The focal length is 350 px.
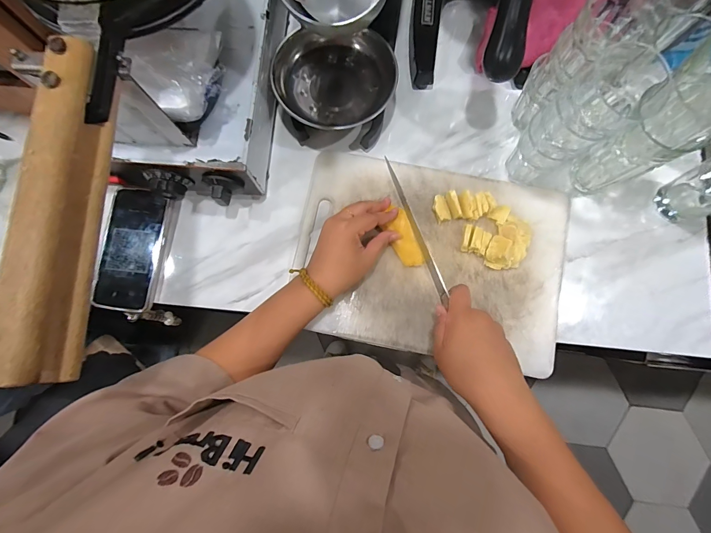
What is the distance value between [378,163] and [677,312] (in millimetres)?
440

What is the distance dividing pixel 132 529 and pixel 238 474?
0.186ft

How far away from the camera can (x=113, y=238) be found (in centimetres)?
46.3

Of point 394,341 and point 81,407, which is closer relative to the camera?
point 81,407

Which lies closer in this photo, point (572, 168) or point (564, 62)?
point (564, 62)

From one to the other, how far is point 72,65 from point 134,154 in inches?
7.11

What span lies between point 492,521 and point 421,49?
0.554 metres

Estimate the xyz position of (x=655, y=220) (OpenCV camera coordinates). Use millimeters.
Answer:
(405, -63, 466)

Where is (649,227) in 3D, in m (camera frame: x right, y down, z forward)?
(0.395, -0.052, 0.465)

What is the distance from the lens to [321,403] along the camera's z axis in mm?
273

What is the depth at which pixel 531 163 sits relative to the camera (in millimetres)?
435

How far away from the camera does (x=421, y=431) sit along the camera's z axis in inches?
10.73

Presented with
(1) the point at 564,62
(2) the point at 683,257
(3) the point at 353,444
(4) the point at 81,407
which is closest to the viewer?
(3) the point at 353,444

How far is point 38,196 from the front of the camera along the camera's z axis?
0.224 m

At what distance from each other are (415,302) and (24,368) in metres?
0.367

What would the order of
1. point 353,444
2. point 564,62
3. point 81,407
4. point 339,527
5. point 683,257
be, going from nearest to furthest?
point 339,527
point 353,444
point 81,407
point 564,62
point 683,257

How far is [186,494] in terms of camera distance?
203 mm

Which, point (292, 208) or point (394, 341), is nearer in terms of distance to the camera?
point (394, 341)

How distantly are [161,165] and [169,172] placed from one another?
1.1cm

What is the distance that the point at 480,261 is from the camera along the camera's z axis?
0.455 m

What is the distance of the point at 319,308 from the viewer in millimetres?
405

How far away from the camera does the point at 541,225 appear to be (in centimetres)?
45.7

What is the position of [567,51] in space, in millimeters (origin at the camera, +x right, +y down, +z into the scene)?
(229, -232, 374)
